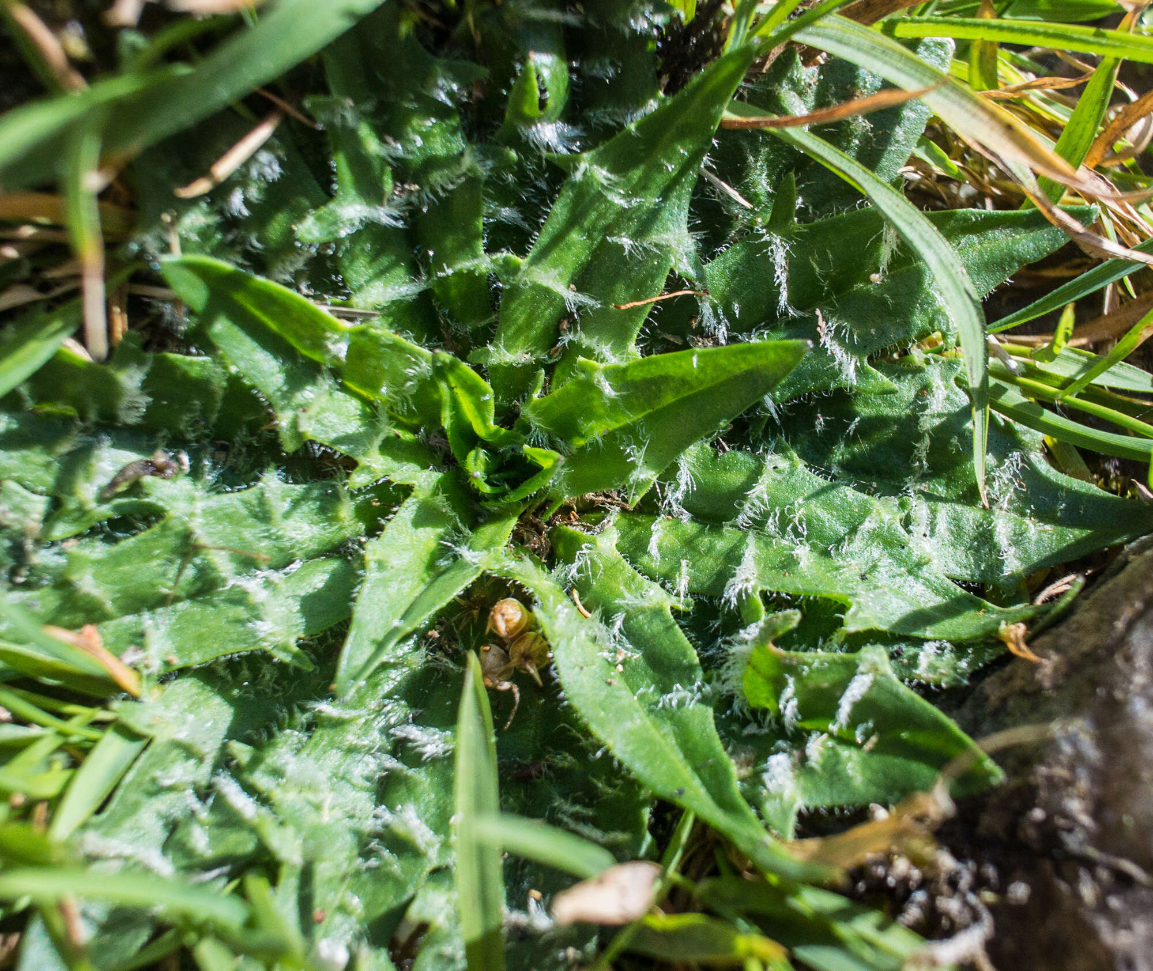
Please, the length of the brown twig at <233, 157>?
roughly 15 mm
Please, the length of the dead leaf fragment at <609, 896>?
roughly 10 mm
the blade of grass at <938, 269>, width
roughly 4 mm
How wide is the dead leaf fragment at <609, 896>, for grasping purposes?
roughly 5 mm
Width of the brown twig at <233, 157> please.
roughly 2 mm
